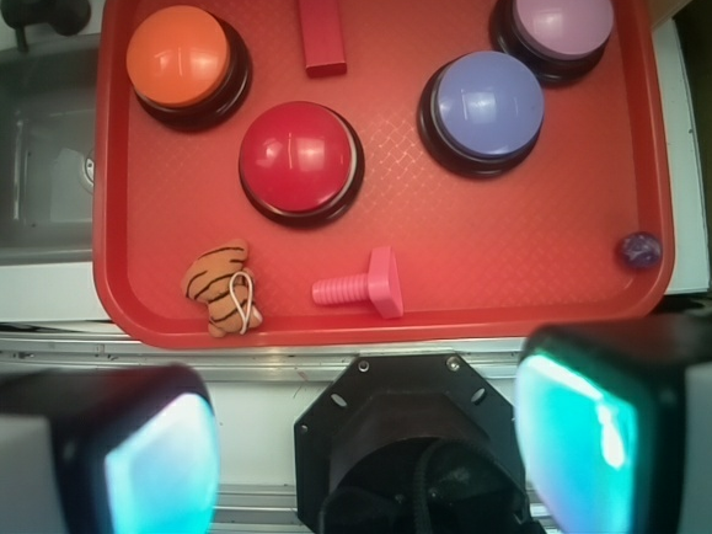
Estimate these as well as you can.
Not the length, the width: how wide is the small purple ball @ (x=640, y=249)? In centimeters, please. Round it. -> 3cm, roughly.
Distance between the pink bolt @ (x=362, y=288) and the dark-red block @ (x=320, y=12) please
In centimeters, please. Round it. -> It's about 20cm.
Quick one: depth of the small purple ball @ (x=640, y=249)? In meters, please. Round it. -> Roughly 0.28m from the viewpoint.
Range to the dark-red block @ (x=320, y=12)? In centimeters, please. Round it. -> That's 29cm.
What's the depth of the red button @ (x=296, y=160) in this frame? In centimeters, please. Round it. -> Close to 27cm.
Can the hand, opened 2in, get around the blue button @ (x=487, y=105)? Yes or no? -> no
